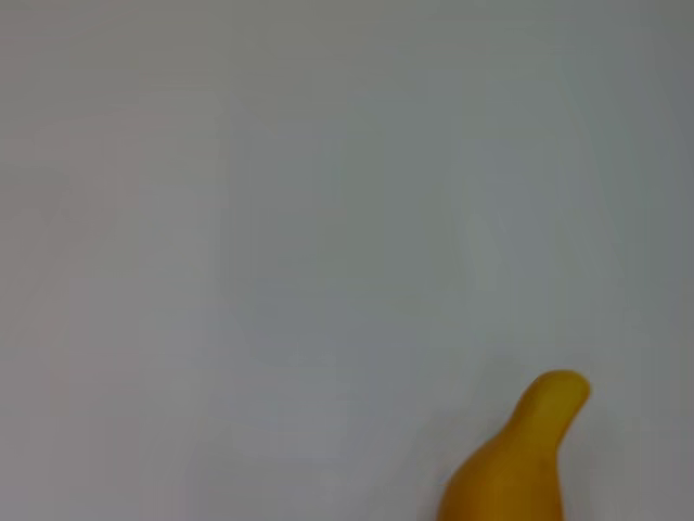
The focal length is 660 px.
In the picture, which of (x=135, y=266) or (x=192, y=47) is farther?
(x=192, y=47)

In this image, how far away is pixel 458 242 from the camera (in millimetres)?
286

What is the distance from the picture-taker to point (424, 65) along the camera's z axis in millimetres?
340

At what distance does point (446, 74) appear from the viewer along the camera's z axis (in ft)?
1.107

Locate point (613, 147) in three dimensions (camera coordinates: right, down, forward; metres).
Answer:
(0.130, -0.055, 0.317)

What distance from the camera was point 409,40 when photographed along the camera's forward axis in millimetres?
349

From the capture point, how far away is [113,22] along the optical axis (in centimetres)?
34.8

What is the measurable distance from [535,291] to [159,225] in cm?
16.1

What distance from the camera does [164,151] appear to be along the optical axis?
0.306m

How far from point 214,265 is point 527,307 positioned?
0.429 ft

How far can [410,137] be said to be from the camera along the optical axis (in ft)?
1.033

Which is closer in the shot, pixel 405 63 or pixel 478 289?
pixel 478 289

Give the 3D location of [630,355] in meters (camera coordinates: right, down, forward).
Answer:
(0.115, 0.036, 0.263)

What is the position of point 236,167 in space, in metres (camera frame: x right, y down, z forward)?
(-0.047, -0.044, 0.302)

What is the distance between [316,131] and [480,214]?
87mm

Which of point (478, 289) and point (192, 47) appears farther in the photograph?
point (192, 47)

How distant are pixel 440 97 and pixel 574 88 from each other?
0.225 ft

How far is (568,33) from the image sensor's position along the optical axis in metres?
0.356

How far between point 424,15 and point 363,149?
0.328 ft

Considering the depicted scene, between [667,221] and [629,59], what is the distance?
10.2 cm

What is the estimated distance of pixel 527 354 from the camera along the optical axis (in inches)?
10.27
